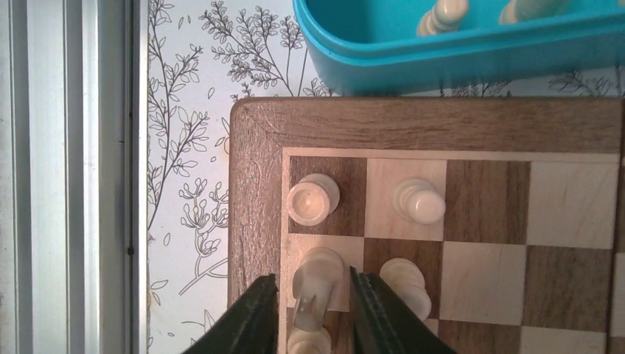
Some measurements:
From the viewpoint of this photo, the point at (597,82) is thirteen centimetres away.
In this image, the depth of the point at (113,110) is roughly sixteen centimetres.
Of the point at (387,337) and the point at (249,167), the one sitting further away is the point at (249,167).
The point at (273,117) sits thirteen centimetres from the camera.
From the look of it, the point at (116,46) is sixteen centimetres from the camera.
The depth of the point at (261,212) is thirteen centimetres.
